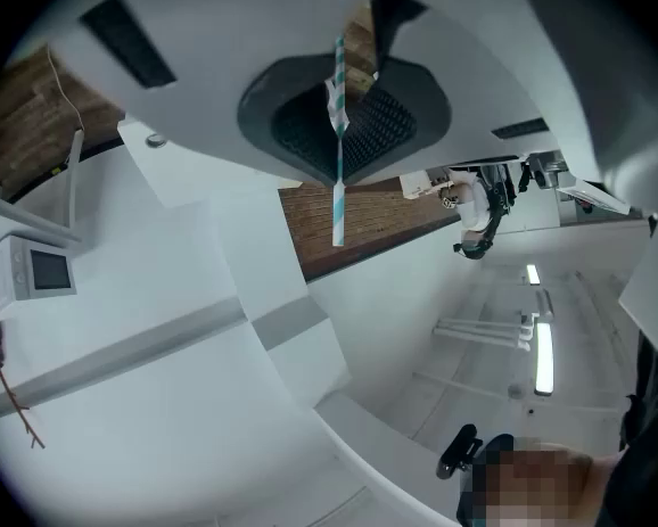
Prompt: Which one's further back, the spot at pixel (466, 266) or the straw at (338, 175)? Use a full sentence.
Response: For the spot at pixel (466, 266) versus the straw at (338, 175), the deeper object is the spot at pixel (466, 266).

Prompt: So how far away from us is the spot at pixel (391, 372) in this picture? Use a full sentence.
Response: From the lens, the spot at pixel (391, 372) is about 1.57 m away.

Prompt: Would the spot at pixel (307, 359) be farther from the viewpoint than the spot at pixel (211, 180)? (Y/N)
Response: Y.

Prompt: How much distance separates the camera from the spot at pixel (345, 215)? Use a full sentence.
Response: The range from the camera to the spot at pixel (345, 215) is 1.53 m.

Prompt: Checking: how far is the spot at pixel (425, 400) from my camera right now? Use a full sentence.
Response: From the lens, the spot at pixel (425, 400) is about 1.43 m away.

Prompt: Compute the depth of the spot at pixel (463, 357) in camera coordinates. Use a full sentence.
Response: Measured from the camera, the spot at pixel (463, 357) is 1.73 m away.

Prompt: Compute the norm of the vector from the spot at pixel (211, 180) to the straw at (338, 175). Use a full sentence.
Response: Between the spot at pixel (211, 180) and the straw at (338, 175), the distance is 0.84 m.

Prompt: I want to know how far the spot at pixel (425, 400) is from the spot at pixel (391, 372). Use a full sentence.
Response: The distance separating the spot at pixel (425, 400) and the spot at pixel (391, 372) is roughly 0.56 m.

